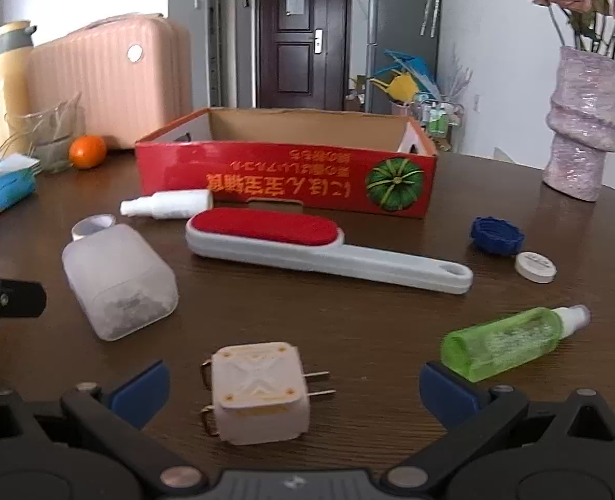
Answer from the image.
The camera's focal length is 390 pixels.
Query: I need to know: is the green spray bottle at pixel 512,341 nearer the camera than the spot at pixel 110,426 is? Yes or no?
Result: no
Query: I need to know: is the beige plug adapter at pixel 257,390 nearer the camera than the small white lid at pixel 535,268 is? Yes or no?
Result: yes
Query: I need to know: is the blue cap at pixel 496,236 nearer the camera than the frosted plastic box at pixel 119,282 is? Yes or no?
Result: no
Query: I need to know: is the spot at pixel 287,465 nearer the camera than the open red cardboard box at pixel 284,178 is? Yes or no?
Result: yes
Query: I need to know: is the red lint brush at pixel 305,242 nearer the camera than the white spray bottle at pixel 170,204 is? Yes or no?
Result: yes
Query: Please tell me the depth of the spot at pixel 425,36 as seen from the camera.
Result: The camera is separated from the spot at pixel 425,36 by 2580 mm.
